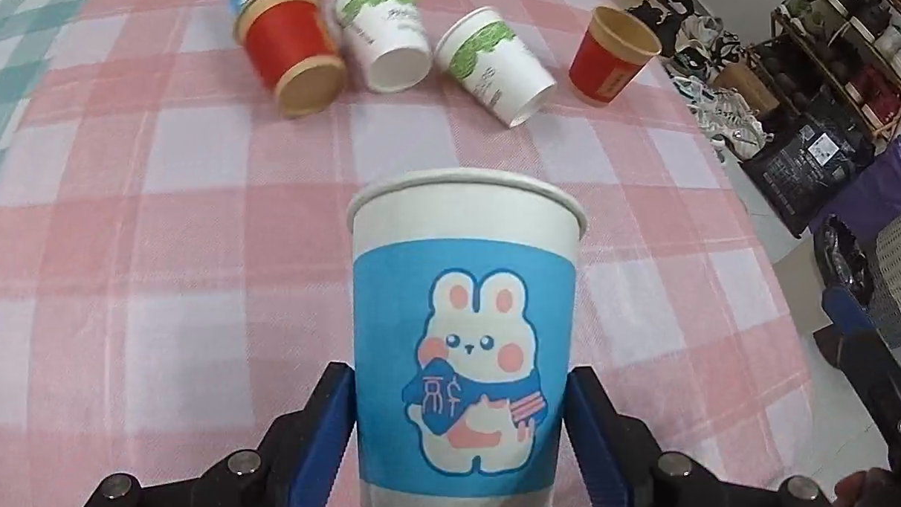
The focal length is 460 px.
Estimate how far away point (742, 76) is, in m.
1.40
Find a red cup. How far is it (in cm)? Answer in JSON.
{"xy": [618, 45], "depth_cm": 35.6}
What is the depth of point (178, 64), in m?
0.30
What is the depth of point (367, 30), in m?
0.31
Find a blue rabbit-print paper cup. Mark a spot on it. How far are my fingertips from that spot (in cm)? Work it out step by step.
Where the fingertips would meet: at (458, 376), depth ≈ 13.1 cm
Blue rabbit-print paper cup: at (464, 256), depth ≈ 9.8 cm
Ahead = object depth − fingertip depth = 9.8 − 13.1 = -3.3 cm
Right of the fingertips ≈ 0.1 cm
Down from the fingertips ≈ -3.5 cm
Straight-line distance = √(ahead² + right² + down²) = √((-3.3)² + 0.1² + (-3.5)²) = 4.8 cm
